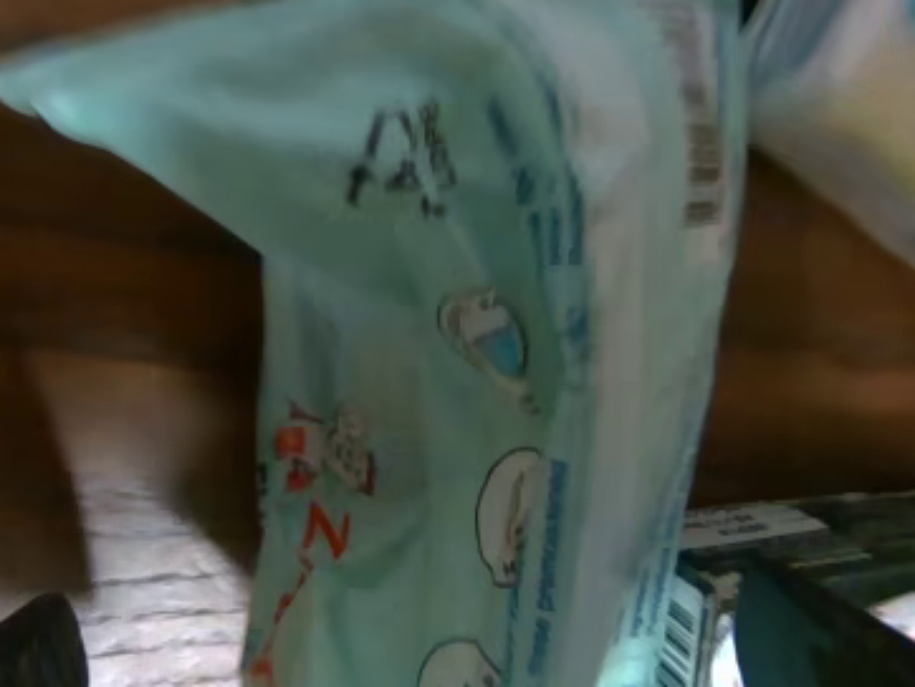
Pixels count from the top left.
Operator question: how far should I jog the arm left/right and up/down to center on the snack bag seen at x=448, y=117? Answer: I'd say 0.006 m to the right and 0.059 m up.
How far should the end effector advance along its axis to be level with the snack bag seen at x=448, y=117? Answer: Approximately 0.007 m.
